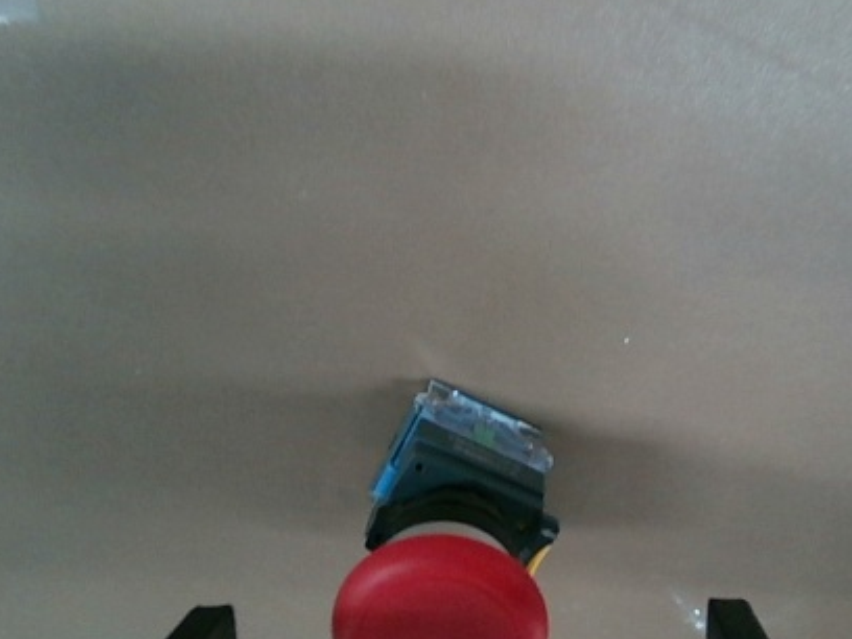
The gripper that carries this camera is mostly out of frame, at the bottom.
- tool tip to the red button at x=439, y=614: 1.1 in.
